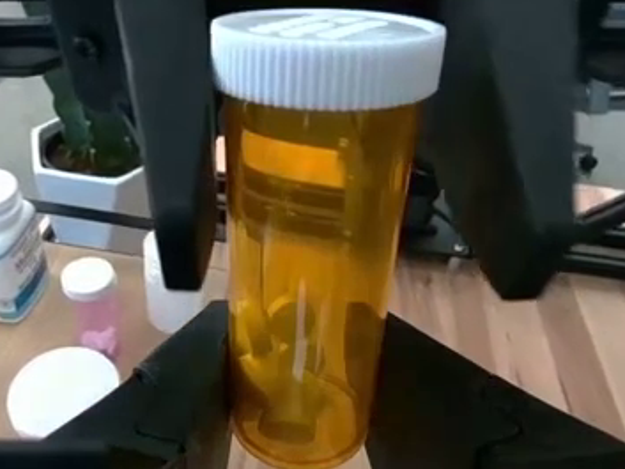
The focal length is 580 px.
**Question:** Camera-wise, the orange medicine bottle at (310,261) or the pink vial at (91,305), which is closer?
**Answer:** Closer: the orange medicine bottle

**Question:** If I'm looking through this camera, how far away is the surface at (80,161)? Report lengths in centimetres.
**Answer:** Approximately 50.0 cm.

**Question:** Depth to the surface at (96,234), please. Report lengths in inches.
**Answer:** Roughly 17.9 in.

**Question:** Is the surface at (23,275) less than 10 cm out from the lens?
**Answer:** nope

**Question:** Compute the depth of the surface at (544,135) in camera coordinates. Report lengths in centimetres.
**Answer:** Around 8.2 cm.

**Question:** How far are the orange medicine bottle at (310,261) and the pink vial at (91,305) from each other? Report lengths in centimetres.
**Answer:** About 24.5 cm, straight-line.

